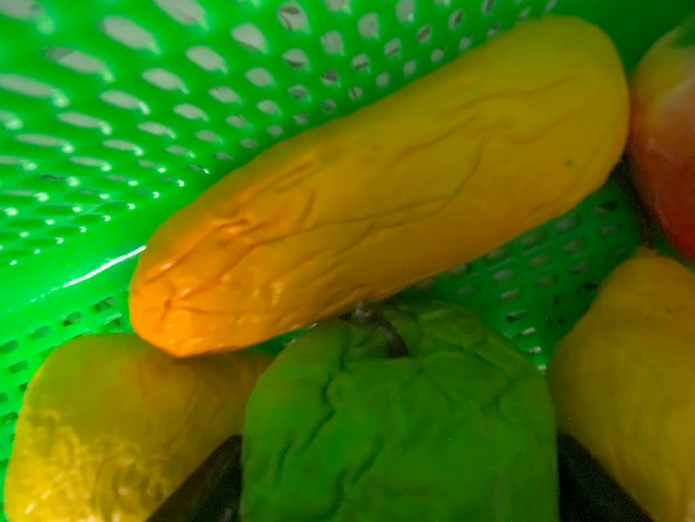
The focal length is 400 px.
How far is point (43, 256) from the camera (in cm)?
10.8
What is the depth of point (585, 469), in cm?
7.8
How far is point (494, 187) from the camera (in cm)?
7.7
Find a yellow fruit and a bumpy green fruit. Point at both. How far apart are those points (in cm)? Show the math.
Yellow fruit: at (688, 414), depth ~ 7.7 cm
Bumpy green fruit: at (399, 466), depth ~ 6.7 cm
Offset across the image ~ 5.7 cm
Depth offset = 7.7 - 6.7 = 1.0 cm
Total distance = sqrt(offset across the image**2 + depth offset**2) = sqrt(5.7**2 + 1.0**2) = 5.8 cm
